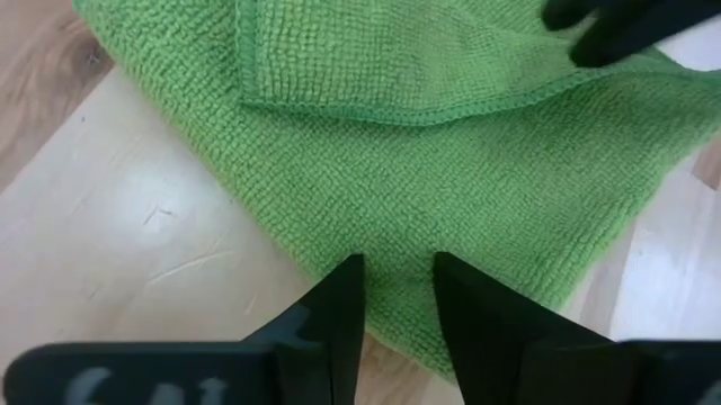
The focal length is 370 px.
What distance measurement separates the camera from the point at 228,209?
110 mm

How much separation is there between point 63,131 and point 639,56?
0.190m

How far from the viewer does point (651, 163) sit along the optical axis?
0.121 meters

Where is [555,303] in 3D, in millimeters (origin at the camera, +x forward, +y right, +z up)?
(108, 57, -29)

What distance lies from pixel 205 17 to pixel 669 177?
0.619 feet

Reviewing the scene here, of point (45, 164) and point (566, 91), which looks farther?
point (566, 91)

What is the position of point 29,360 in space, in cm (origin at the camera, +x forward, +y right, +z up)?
(3.5, -3.3, -1.5)

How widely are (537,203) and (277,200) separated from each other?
0.083 metres

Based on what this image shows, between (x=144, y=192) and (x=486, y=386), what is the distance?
0.335 ft

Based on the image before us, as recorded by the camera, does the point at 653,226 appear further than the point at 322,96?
Yes

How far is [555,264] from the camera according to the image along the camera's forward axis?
11.1 centimetres

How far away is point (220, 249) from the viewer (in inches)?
4.24

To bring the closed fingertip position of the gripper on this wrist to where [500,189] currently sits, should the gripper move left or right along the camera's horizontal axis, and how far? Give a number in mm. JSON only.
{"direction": "right", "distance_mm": 35}

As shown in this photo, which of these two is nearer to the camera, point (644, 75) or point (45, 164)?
point (45, 164)

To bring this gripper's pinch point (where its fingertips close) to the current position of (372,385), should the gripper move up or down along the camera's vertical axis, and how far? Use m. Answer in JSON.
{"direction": "down", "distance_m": 0.036}

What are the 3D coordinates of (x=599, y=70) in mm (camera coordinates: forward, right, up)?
(125, 82, 47)

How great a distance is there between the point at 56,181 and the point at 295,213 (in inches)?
2.62

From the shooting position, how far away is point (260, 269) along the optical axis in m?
0.109

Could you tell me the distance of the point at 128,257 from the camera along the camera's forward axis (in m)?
0.102

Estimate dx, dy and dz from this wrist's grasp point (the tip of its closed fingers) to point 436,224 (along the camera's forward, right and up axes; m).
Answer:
(0.004, 0.012, 0.013)

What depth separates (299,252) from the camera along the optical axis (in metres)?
0.106

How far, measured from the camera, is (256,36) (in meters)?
0.098

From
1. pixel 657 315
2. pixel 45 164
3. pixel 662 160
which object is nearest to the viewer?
pixel 45 164

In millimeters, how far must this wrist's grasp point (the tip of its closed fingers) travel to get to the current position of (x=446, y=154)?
40

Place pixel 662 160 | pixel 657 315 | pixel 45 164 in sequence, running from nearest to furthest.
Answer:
pixel 45 164
pixel 662 160
pixel 657 315

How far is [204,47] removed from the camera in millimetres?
104

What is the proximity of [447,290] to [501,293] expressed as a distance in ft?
0.055
